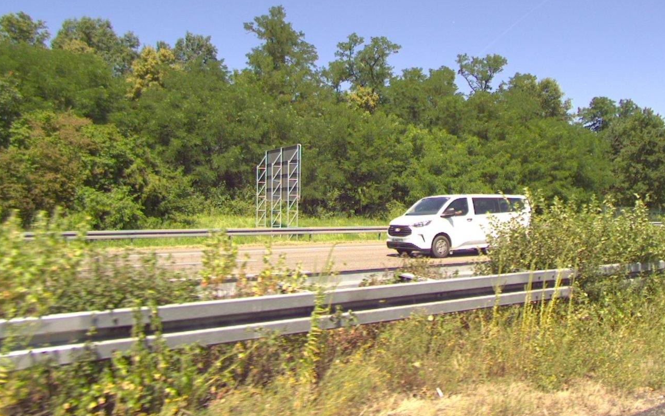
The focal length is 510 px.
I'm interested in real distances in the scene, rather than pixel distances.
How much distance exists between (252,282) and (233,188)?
33.2 meters

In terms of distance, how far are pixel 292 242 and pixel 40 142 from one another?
38.6ft

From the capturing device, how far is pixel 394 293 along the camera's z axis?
407 centimetres

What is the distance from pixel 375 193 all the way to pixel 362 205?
1.69 meters

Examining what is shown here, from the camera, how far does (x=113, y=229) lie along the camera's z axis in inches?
801

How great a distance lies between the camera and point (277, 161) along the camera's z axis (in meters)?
27.3

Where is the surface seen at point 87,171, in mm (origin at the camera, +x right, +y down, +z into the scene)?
(-11377, -1668, 23991)

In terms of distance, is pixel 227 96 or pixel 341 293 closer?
pixel 341 293

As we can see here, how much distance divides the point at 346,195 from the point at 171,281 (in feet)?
114

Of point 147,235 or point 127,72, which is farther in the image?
point 127,72

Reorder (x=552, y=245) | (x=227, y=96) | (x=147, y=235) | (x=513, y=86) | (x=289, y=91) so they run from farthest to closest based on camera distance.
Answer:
1. (x=513, y=86)
2. (x=289, y=91)
3. (x=227, y=96)
4. (x=147, y=235)
5. (x=552, y=245)

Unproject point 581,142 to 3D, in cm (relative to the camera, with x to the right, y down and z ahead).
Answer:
(2410, -608, 4893)

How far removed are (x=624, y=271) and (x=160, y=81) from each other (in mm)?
41834

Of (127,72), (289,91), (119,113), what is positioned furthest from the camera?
(289,91)

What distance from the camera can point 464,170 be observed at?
3944 centimetres

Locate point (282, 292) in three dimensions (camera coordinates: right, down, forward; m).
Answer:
(-0.39, 0.63, 3.99)

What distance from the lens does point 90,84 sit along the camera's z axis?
3283 cm

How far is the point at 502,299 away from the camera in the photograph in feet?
16.2

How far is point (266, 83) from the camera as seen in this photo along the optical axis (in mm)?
51921

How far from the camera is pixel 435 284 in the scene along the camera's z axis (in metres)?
4.56

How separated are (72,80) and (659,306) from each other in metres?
32.9

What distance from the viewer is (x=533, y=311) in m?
4.79

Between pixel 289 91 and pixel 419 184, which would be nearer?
pixel 419 184
